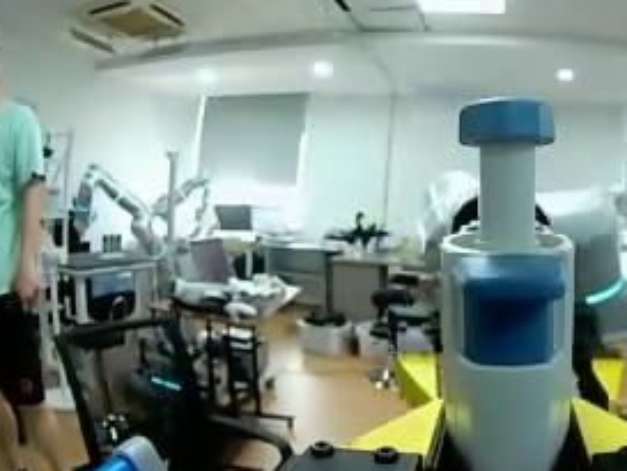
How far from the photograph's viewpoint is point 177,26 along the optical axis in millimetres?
3837

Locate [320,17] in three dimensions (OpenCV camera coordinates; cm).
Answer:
(-4.6, -167.1, 357.2)

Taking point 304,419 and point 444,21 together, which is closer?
point 304,419

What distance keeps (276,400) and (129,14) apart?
3067mm

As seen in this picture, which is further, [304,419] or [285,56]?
[285,56]

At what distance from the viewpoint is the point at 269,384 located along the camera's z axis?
3.169m

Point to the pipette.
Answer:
(506, 407)

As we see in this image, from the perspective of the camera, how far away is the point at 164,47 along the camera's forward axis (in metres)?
4.358

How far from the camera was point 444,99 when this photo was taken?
507.5 cm

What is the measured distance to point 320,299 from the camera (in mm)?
5496

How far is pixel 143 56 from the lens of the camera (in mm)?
4473

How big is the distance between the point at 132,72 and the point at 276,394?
3.698m

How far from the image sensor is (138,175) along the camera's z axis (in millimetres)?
5646

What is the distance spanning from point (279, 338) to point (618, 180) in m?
3.853

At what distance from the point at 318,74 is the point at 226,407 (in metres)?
3.454

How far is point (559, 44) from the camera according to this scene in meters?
3.189

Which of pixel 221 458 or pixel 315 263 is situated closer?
pixel 221 458

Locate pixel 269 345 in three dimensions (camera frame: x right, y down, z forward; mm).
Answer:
(-403, 906, 4063)
